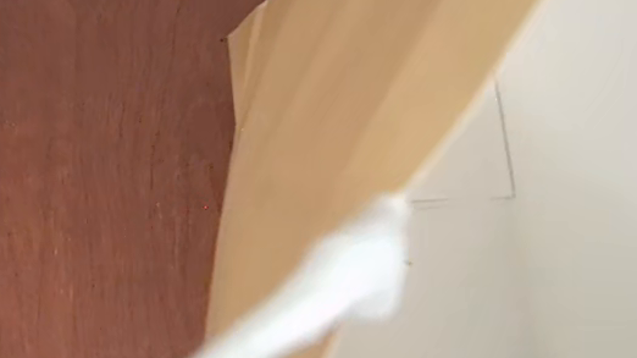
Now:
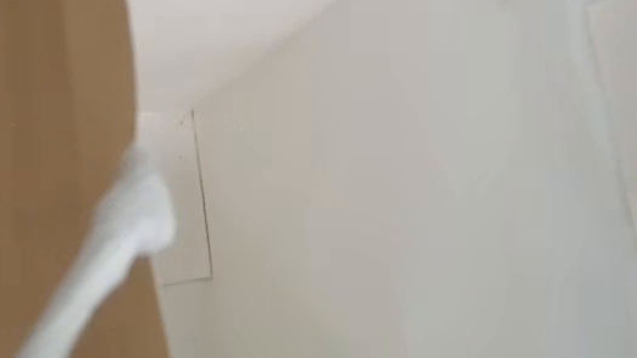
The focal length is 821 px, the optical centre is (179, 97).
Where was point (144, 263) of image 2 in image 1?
moved
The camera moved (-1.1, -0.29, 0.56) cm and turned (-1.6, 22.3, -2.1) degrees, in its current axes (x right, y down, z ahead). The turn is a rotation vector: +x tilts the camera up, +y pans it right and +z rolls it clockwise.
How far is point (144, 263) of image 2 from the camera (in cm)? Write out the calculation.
Match in image 1: it moved, so can't triangulate
Depth by eye ≈ 9.4 cm
